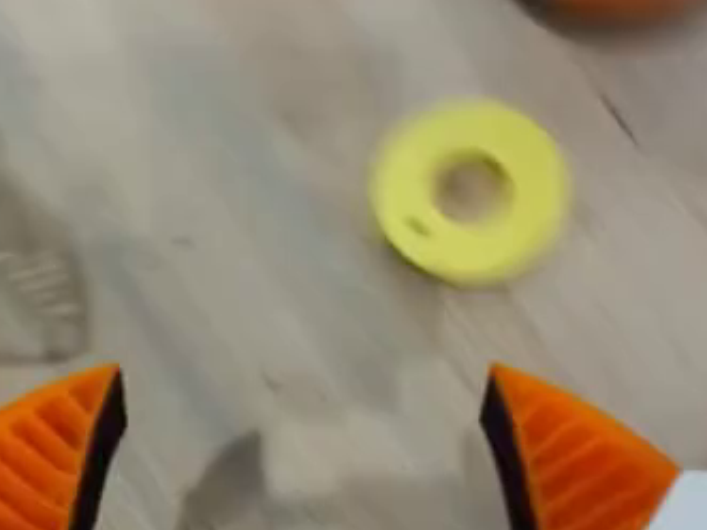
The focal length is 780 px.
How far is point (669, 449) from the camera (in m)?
0.365
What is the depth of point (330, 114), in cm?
39.5
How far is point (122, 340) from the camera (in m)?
0.388
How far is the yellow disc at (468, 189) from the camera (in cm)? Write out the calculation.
Real size ≈ 9.0 cm
Opposite edges: (383, 147), (555, 233)
Size in pixels = √((555 − 383)² + (233 − 147)²) = 192 px
Distance from the camera = focal length × real size / size in pixels = 780 × 9.0 / 192 = 36.6 cm
